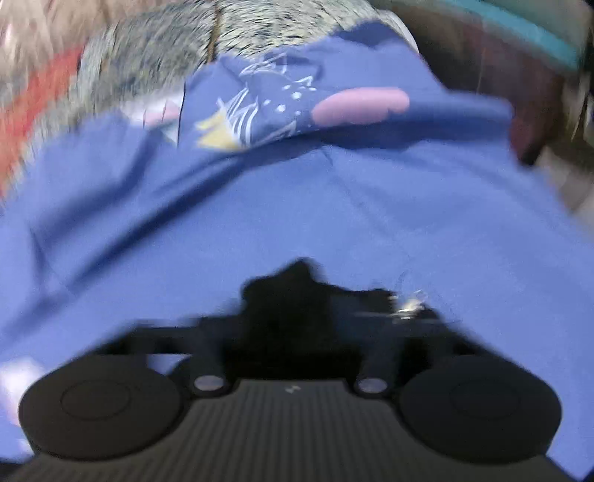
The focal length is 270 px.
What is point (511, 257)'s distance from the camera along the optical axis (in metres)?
0.149

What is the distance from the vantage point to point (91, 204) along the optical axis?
0.199 m

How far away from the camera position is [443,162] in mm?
206

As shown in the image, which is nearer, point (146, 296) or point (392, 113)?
point (146, 296)

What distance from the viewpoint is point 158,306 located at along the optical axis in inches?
6.52

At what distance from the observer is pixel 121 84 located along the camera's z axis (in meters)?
0.270

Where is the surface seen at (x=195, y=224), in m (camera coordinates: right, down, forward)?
(-0.072, -0.011, 0.203)

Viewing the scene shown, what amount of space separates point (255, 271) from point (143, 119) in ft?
0.656

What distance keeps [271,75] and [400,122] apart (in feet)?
0.424

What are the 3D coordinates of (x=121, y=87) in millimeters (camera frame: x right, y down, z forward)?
(-213, -192, 266)

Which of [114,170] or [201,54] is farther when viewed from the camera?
[201,54]

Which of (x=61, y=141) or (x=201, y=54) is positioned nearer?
(x=61, y=141)

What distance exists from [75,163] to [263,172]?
0.601 feet

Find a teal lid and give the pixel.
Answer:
(532,35)

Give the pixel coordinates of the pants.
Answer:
(308, 297)

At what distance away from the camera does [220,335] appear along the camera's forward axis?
80 millimetres

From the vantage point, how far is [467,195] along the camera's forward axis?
18.3cm

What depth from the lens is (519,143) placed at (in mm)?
224

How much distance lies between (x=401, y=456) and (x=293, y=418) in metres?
0.022
